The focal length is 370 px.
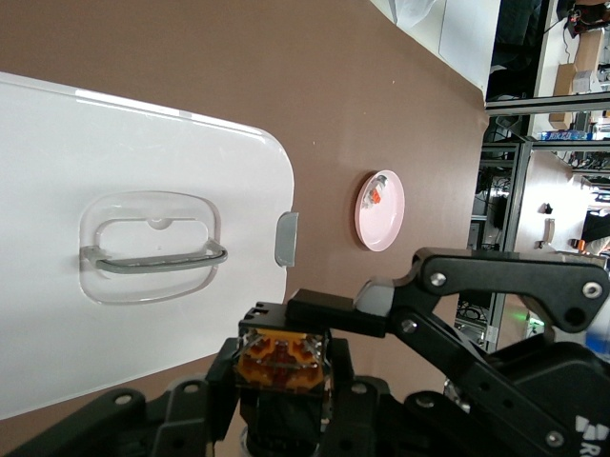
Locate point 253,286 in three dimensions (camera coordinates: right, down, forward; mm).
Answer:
(-61, 59, 409)

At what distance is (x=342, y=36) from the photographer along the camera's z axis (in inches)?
26.78

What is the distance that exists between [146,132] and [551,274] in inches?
11.53

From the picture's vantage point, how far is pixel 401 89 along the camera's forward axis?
854mm

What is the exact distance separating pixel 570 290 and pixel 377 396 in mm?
106

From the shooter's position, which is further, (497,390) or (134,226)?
(134,226)

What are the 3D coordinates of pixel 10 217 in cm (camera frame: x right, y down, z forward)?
(-19.7, -1.0, 24.2)

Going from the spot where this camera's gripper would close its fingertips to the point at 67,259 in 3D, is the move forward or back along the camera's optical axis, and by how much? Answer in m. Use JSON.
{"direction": "forward", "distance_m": 0.107}

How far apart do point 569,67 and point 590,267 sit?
8.711 ft

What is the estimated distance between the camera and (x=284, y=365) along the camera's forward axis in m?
0.129

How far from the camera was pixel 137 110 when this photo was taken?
292 mm

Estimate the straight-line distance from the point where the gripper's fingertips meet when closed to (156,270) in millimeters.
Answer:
184

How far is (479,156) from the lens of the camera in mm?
1291

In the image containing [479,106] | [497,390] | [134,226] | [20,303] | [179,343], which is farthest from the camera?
[479,106]

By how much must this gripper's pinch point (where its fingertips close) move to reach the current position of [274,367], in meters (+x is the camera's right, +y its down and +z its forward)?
(-0.002, -0.015, -0.035)

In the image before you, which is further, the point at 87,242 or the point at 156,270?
the point at 156,270

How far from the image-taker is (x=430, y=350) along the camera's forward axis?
0.558 ft

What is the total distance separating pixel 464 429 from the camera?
0.096 metres

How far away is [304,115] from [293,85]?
0.177 ft

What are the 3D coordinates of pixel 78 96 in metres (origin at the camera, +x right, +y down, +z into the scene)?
(-0.163, -0.096, 0.259)

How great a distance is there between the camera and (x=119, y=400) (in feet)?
0.354

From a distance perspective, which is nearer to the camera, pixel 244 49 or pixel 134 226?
pixel 134 226

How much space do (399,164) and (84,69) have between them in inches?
27.01

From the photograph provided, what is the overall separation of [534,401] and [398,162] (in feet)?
2.558

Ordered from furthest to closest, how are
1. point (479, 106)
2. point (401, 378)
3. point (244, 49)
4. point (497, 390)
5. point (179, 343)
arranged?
1. point (479, 106)
2. point (401, 378)
3. point (244, 49)
4. point (179, 343)
5. point (497, 390)

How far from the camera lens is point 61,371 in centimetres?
28.2

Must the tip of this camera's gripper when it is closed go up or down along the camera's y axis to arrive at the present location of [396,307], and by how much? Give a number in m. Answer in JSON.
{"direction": "up", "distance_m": 0.029}
